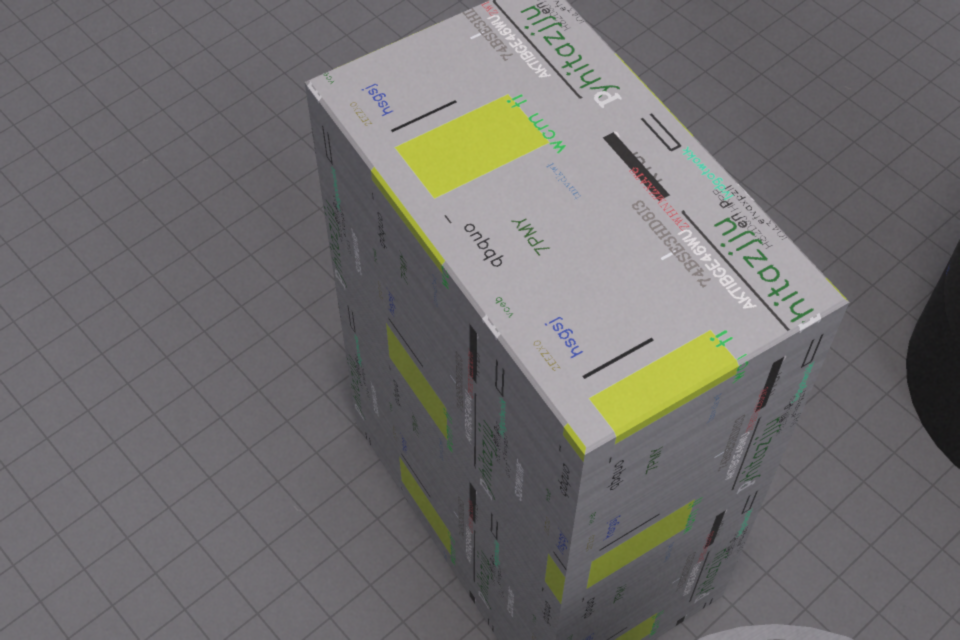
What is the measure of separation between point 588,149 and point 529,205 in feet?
0.061

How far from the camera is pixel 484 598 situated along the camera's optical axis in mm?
355

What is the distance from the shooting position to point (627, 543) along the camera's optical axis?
282 mm

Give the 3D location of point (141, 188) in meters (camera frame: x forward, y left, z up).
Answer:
(0.450, 0.115, 0.045)

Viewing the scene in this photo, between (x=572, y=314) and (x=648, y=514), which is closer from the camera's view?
(x=572, y=314)

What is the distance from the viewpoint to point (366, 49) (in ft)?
1.596

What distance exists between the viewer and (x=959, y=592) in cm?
37.3

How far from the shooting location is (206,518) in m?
0.384

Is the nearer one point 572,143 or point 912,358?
point 572,143

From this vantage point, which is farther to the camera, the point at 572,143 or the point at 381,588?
the point at 381,588

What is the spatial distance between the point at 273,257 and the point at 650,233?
207mm

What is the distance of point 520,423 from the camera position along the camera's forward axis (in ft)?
0.830

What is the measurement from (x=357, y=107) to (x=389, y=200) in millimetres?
23

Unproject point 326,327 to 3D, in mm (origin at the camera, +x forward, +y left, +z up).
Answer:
(420, 49, -2)

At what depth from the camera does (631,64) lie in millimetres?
483

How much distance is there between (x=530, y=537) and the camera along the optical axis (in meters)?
0.285

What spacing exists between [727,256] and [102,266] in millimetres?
249
